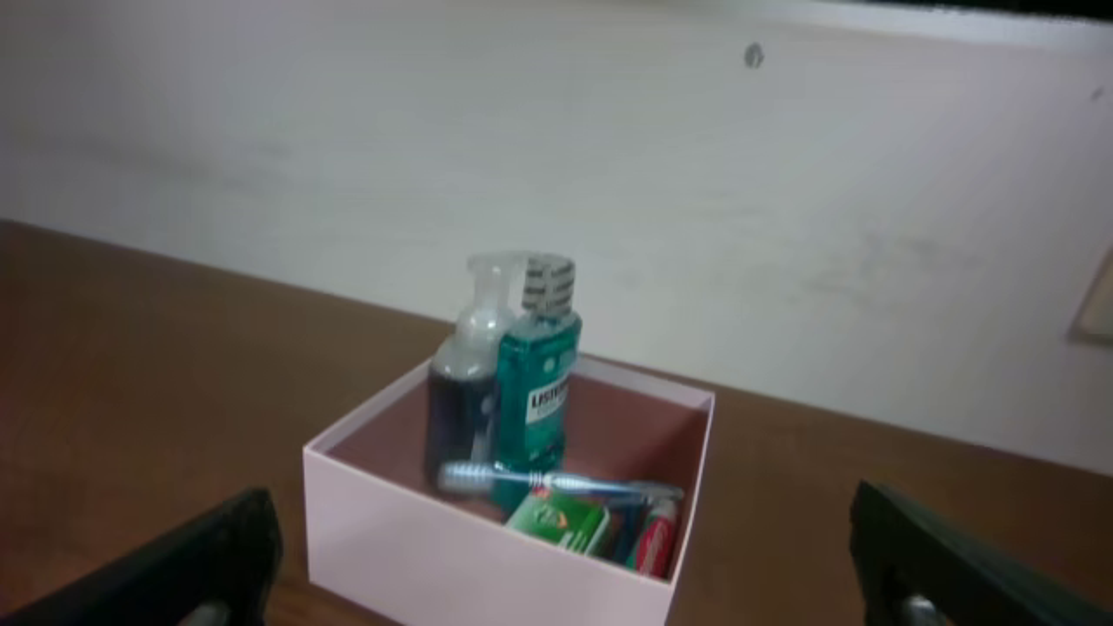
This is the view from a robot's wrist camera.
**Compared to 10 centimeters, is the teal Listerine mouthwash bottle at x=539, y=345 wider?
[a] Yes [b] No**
b

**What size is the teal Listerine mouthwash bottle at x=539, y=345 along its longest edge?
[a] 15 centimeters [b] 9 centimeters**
a

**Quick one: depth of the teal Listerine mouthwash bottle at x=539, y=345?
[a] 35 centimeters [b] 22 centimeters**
a

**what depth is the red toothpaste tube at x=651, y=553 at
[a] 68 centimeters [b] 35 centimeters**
b

